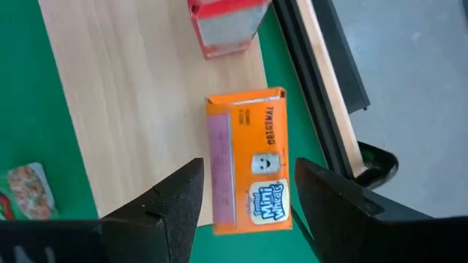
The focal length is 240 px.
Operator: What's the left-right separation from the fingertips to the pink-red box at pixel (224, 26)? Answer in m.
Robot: 0.015 left
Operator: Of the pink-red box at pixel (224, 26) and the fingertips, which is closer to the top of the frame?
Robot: the pink-red box at pixel (224, 26)
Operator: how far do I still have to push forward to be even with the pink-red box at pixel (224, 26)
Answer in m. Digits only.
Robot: 0.049
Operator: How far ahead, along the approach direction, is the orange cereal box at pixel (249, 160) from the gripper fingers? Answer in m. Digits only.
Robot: 0.006
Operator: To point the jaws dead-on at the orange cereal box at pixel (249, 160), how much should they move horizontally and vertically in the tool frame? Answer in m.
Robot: 0.003 left; 0.002 up
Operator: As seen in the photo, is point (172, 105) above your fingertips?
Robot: yes
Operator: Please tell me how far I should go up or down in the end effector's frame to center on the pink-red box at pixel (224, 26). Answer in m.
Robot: 0.064 up
